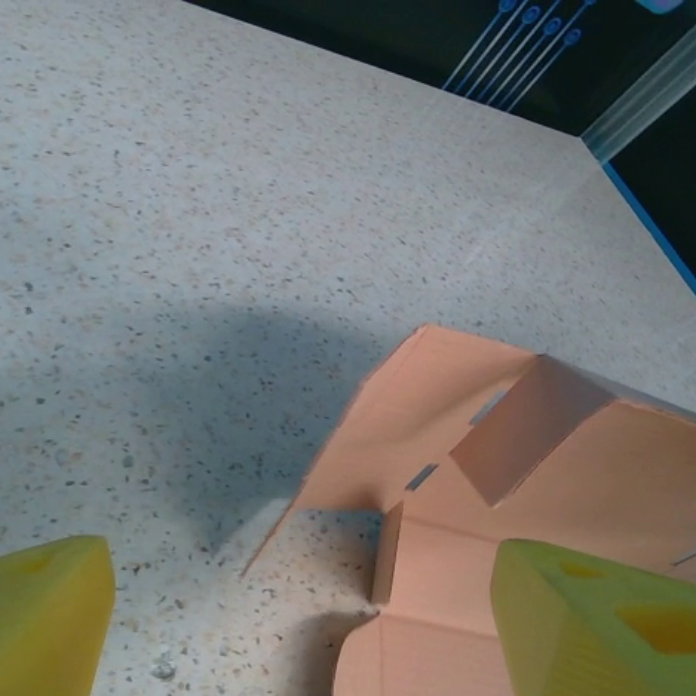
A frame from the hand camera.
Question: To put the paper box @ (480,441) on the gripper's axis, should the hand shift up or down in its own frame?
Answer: Down

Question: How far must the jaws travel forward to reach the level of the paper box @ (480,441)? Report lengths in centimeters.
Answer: 8.5 cm

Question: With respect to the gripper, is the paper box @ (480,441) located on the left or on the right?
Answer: Right

